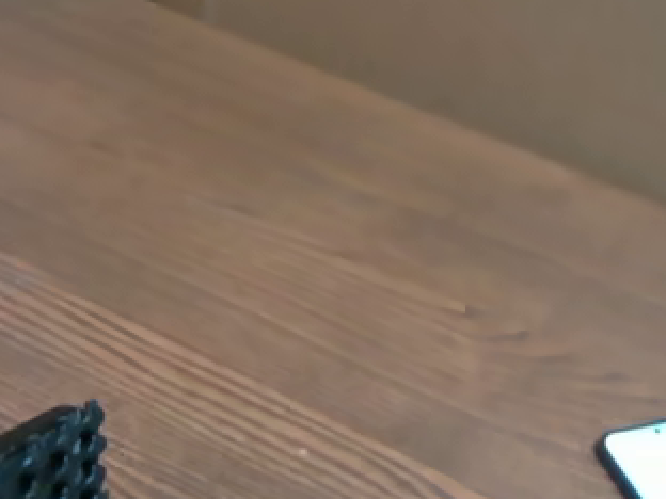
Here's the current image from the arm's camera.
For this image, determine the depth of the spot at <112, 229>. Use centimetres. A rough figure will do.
41 centimetres
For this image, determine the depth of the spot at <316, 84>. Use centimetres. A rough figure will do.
64 centimetres
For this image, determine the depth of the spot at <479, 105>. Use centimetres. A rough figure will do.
62 centimetres
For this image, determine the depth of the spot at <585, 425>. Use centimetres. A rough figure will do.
35 centimetres
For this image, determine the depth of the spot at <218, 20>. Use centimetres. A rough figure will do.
72 centimetres
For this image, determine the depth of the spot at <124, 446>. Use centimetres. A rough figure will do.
30 centimetres
